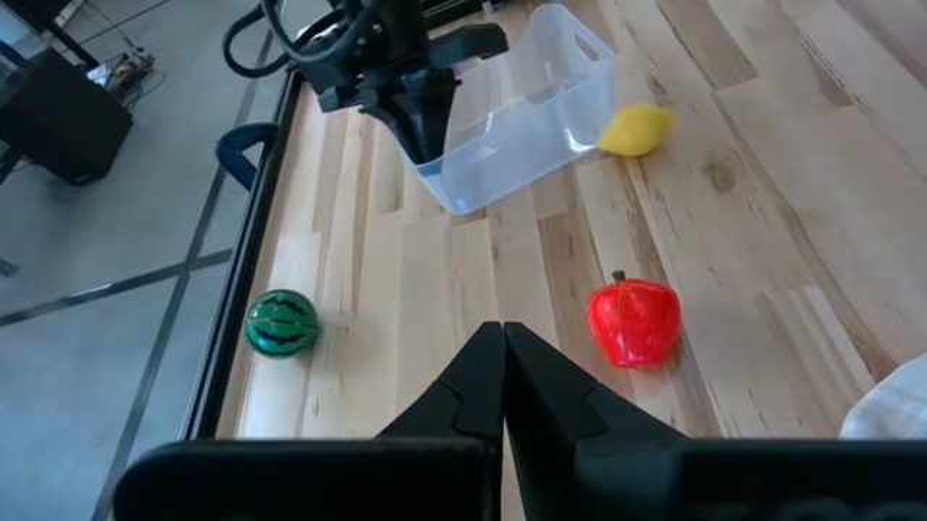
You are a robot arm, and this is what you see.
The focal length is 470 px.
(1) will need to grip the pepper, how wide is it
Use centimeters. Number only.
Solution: 5.7
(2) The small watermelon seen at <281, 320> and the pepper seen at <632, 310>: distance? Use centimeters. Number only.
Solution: 28.5
